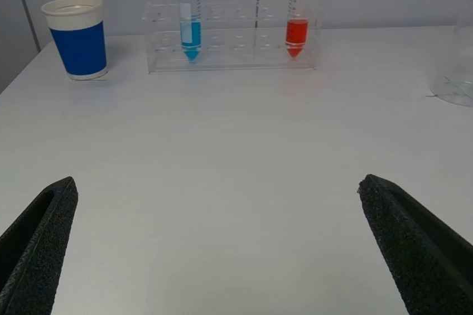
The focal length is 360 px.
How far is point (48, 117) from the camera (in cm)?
43.9
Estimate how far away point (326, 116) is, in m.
0.411
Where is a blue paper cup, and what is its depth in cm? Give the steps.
Pixel: (87, 50)
Edge pixels: (54, 41), (104, 37)
Apparent span = sqrt((104 - 54)**2 + (41 - 37)**2) = 50 px
Actual span ~ 6.5 cm
Depth = focal length * actual span / apparent span = 360 * 6.5 / 50 = 46.8 cm
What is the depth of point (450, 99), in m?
0.424
